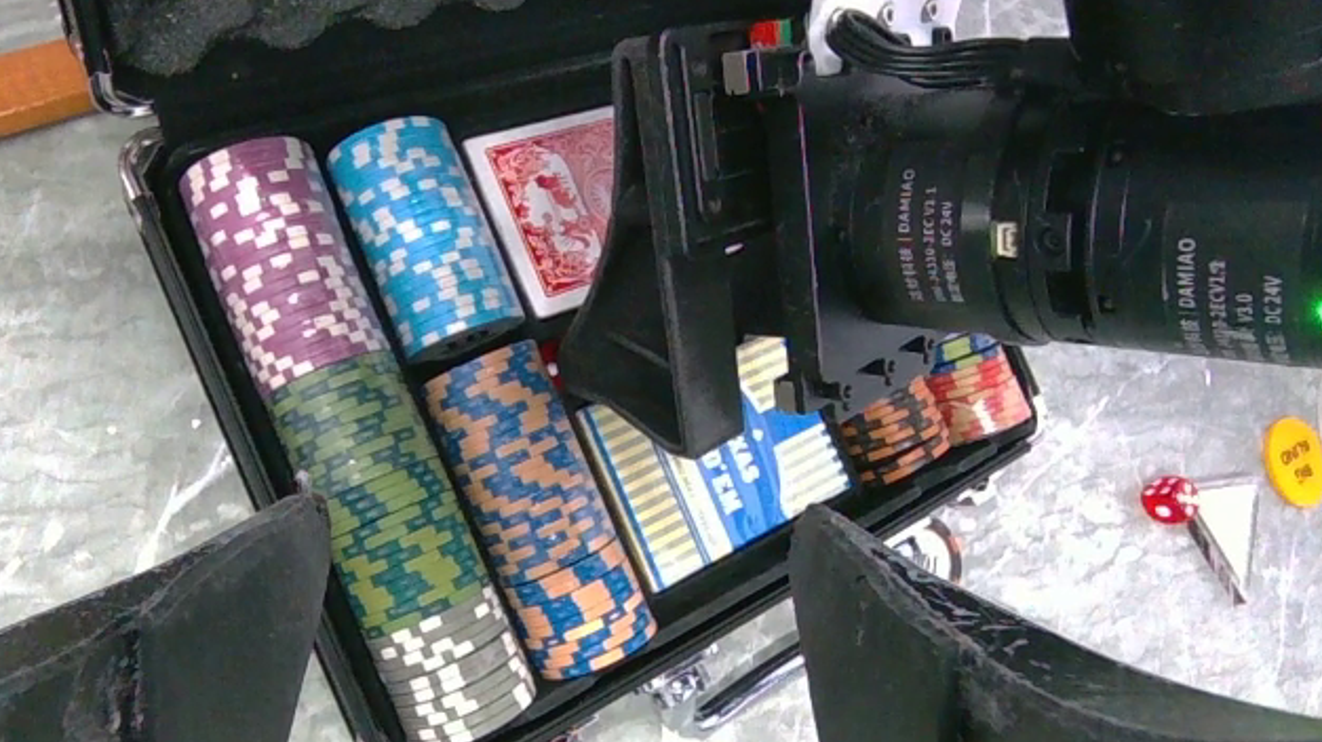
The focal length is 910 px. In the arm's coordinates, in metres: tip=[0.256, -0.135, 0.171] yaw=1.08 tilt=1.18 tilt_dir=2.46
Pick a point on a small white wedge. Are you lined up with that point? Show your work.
Small white wedge: at (1223, 521)
Going straight down, the gripper lands at: (395, 562)
Gap right in the image ≈ 0.423 m
Gap up in the image ≈ 0.041 m
Image right, in the arm's axes = (cos(yaw), sin(yaw)) = (cos(1.08), sin(1.08)) = (0.471, 0.882)
Image up, in the arm's axes = (-sin(yaw), cos(yaw)) = (-0.882, 0.471)
Move = gap right * image right + gap up * image up = 0.423 * (0.471, 0.882) + 0.041 * (-0.882, 0.471) = (0.163, 0.392) m
Target = tip + move = (0.256, -0.135) + (0.163, 0.392) = (0.419, 0.257) m
Length of the move = sqrt(0.163^2 + 0.392^2) = 0.425 m
Lined up (within 0.02 m)? 0.425 >= 0.02, so no
